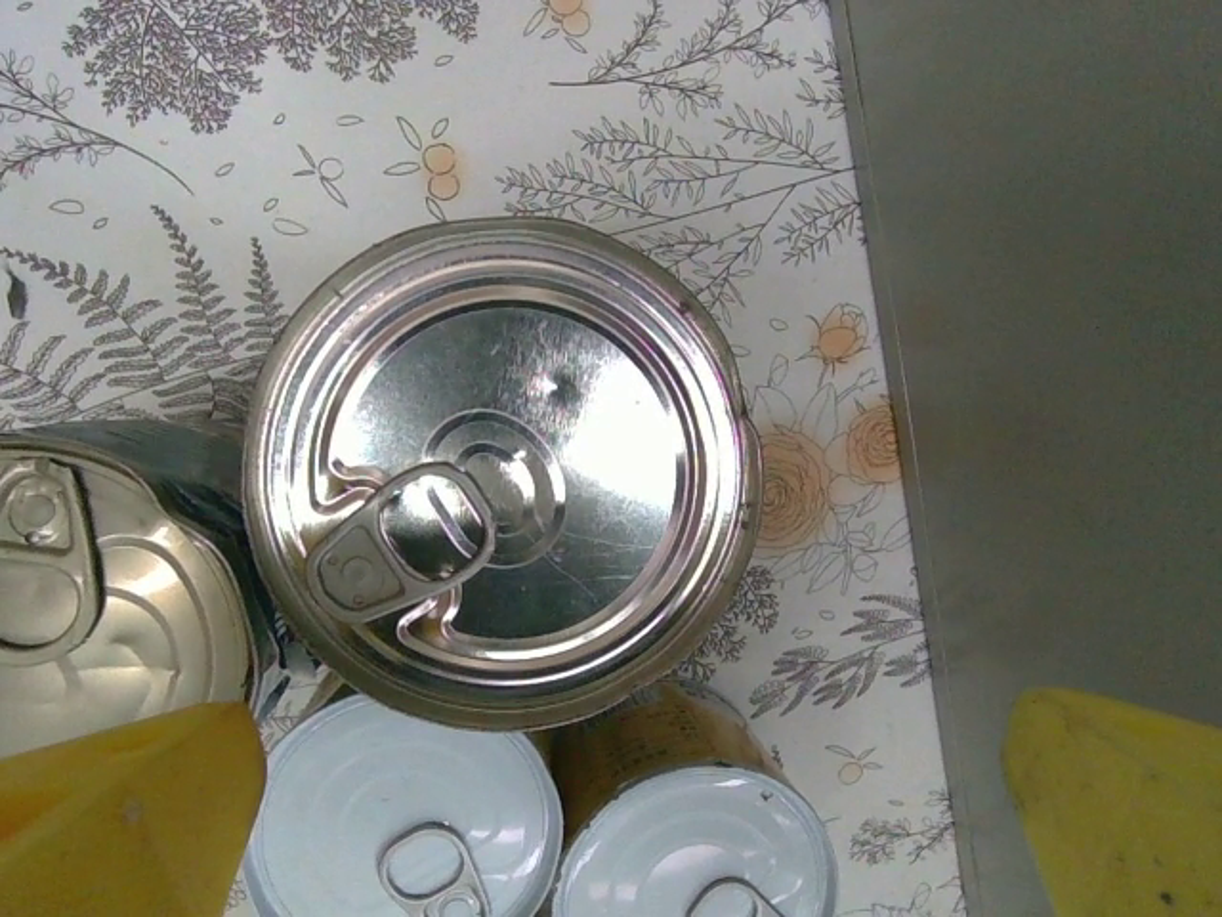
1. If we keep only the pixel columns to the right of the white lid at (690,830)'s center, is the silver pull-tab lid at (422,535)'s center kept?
no
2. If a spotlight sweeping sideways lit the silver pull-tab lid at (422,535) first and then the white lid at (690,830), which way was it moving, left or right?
right
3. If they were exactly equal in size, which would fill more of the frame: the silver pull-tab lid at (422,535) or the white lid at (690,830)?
the silver pull-tab lid
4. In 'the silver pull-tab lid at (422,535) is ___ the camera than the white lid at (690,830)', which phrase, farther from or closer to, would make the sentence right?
closer to
